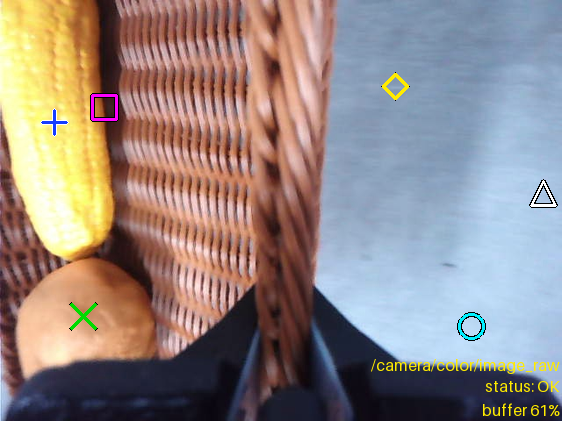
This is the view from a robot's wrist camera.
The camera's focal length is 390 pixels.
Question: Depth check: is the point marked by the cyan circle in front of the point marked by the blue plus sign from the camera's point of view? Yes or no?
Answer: no

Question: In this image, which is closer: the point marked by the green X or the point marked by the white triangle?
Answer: the point marked by the green X

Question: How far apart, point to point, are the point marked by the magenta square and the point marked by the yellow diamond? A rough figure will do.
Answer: approx. 0.17 m

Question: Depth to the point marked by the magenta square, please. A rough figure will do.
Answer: approx. 0.20 m

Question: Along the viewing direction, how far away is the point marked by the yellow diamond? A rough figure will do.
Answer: approx. 0.26 m

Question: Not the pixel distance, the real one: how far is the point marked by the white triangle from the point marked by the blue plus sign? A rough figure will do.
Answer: approx. 0.28 m

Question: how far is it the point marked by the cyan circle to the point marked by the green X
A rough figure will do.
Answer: approx. 0.24 m

